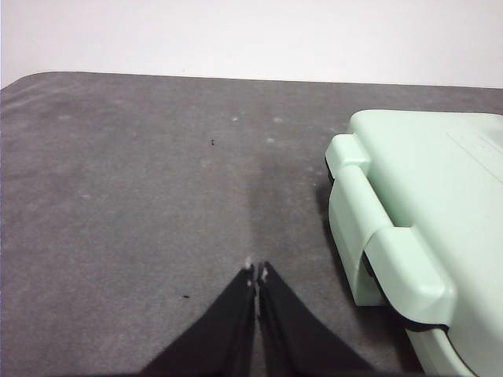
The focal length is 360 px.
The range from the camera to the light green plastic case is 0.22 metres.
